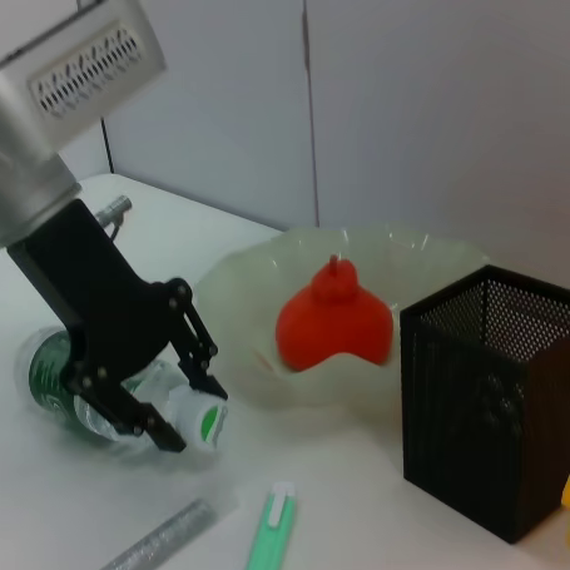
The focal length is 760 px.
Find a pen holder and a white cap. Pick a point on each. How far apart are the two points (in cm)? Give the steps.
Pen holder: at (513, 335), depth: about 42.1 cm
White cap: at (201, 412), depth: about 43.6 cm
Gap across the image: about 17.7 cm
Depth gap = 43.6 - 42.1 = 1.5 cm
Straight-line distance = sqrt(gap across the image^2 + depth gap^2) = sqrt(17.7^2 + 1.5^2) = 17.8 cm
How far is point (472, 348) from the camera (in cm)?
35.5
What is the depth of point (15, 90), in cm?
31.6
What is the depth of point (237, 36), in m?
0.727
